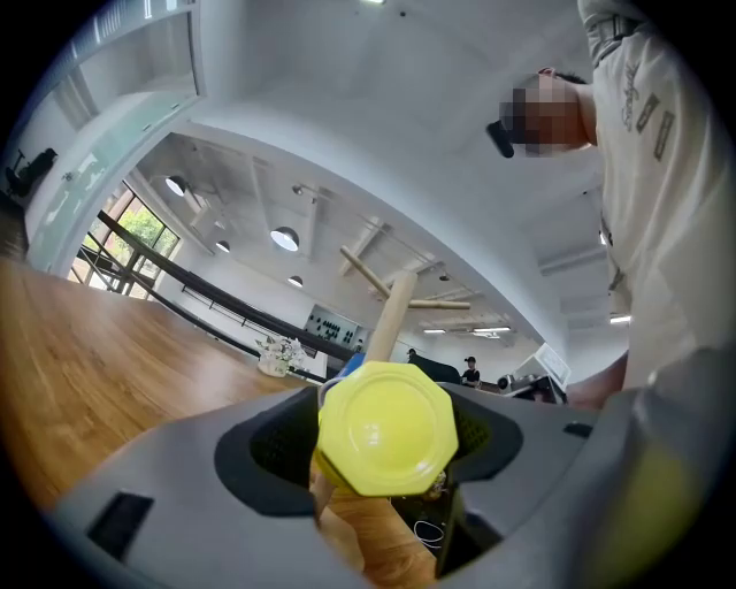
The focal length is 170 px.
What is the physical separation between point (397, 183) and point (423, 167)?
0.581 m

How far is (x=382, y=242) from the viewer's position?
4.352 metres

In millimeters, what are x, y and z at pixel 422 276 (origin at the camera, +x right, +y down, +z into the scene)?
(1457, -604, 4779)

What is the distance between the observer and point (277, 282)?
6.376m

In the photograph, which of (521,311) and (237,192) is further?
(237,192)

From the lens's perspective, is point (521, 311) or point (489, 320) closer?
point (521, 311)

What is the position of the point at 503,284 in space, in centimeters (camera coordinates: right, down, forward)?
(161.1, -16.3, 182.0)

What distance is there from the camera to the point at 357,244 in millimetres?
4800

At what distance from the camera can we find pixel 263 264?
19.862 ft

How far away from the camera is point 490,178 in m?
1.915

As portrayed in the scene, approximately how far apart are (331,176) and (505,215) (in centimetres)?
263.1

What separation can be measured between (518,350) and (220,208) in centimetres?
1004.4

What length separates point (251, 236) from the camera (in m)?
5.575

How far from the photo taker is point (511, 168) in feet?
5.331

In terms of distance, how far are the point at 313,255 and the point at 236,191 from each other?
3289 mm

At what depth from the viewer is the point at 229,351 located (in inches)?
24.68

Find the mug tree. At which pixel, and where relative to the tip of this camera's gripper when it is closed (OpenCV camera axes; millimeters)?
(391, 311), offset (11, -41, 47)

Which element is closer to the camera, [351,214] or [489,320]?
[351,214]
